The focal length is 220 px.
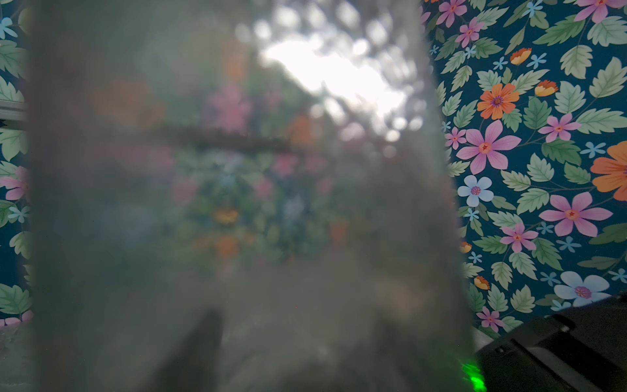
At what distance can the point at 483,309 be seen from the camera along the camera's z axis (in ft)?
1.929

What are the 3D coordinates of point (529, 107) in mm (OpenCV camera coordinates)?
(519, -192, 500)

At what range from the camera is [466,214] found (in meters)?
0.610

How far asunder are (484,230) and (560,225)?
0.132 meters

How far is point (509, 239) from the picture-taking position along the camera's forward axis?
0.536m

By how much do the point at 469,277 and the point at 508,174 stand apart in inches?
10.92

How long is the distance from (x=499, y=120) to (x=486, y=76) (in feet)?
0.377

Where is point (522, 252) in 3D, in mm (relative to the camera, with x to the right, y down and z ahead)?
(523, 122, 519)

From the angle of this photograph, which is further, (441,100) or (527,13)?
(441,100)

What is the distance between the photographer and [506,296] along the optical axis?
54.6cm

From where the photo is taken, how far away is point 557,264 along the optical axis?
1.552 ft

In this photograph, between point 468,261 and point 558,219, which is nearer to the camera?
point 558,219

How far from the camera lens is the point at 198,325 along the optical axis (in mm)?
78

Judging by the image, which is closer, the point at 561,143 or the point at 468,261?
the point at 561,143

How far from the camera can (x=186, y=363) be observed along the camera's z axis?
0.074 meters

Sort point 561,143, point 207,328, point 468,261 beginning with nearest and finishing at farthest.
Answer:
point 207,328, point 561,143, point 468,261

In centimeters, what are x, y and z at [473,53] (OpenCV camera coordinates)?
(45.4, -36.0, 58.0)

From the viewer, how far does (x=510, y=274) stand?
21.16 inches

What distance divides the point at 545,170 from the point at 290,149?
2.197 ft

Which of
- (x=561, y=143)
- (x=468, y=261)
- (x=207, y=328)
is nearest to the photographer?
(x=207, y=328)

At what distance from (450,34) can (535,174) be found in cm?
42.1

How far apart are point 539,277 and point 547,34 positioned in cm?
49.9

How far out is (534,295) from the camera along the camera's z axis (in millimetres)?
505
